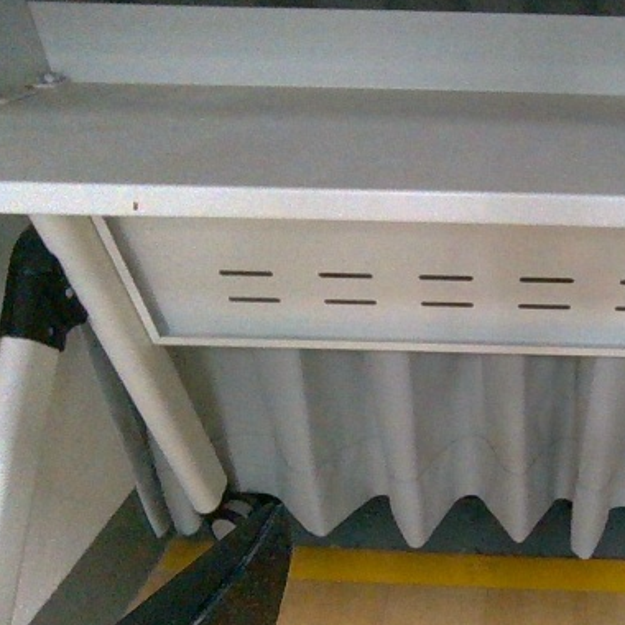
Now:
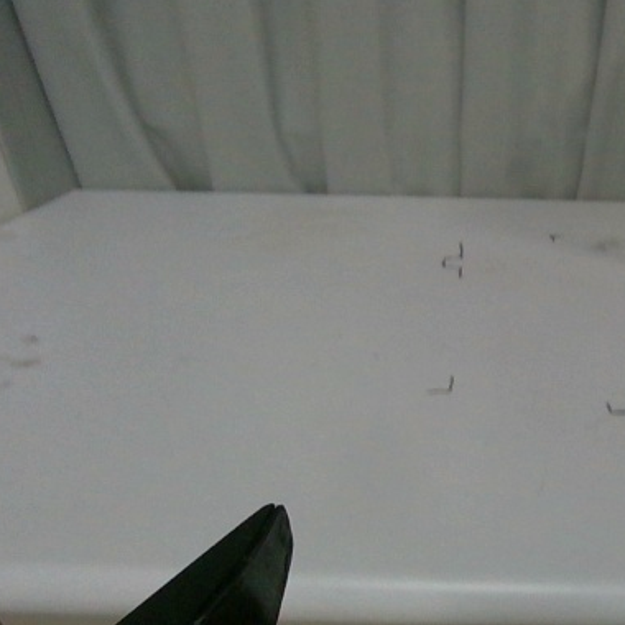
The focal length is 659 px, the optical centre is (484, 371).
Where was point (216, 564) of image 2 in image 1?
on the gripper
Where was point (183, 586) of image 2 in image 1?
on the gripper
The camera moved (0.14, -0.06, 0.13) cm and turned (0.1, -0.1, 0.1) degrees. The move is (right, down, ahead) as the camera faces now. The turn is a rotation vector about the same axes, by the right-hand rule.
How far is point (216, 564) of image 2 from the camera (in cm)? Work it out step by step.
Match in image 1: it moves with the camera, so can't triangulate
Depth by eye ~ 8.3 cm
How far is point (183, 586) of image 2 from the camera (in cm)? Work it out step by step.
Match in image 1: it moves with the camera, so can't triangulate
Depth by eye ~ 7.9 cm
